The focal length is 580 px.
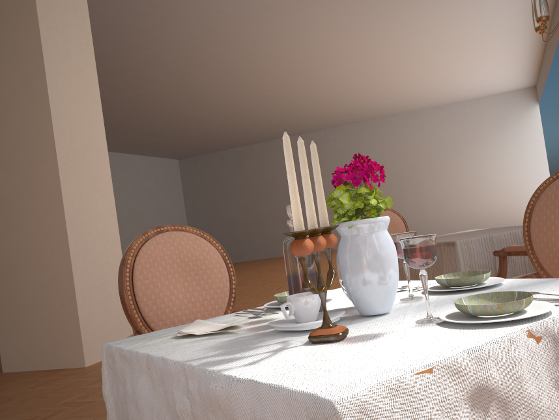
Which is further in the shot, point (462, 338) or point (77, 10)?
point (77, 10)

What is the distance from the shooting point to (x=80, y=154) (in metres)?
5.04

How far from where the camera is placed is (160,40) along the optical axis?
8.87m

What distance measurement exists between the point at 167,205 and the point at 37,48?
610 inches

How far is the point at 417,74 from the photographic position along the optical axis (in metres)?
13.3

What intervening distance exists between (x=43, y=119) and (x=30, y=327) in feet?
5.72

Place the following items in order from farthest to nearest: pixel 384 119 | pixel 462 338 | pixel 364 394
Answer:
pixel 384 119 → pixel 462 338 → pixel 364 394

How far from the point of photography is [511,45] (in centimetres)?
1198

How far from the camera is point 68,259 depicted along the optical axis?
4756 mm

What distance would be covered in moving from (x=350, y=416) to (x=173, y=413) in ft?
1.44

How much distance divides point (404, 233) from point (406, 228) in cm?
325

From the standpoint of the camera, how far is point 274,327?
103 cm

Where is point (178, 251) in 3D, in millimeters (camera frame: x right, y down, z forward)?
(-323, 132, 1854)

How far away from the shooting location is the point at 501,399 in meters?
0.72

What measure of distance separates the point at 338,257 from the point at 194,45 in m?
8.80

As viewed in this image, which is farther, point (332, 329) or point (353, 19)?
point (353, 19)

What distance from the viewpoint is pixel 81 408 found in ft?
11.2

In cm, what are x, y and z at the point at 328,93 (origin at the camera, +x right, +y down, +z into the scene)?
(120, -282, 1401)

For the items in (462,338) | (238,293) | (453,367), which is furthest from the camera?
(238,293)

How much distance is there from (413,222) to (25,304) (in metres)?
14.7

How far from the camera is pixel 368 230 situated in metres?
1.03

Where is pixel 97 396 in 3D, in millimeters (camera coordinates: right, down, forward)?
(-1138, 1168, 3641)

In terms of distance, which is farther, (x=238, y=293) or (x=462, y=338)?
(x=238, y=293)
